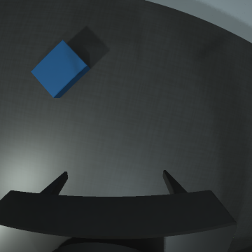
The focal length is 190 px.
TCP approach distance the block: 0.132 m
pre-approach gripper alignment for the block: left 0.090 m, up 0.108 m
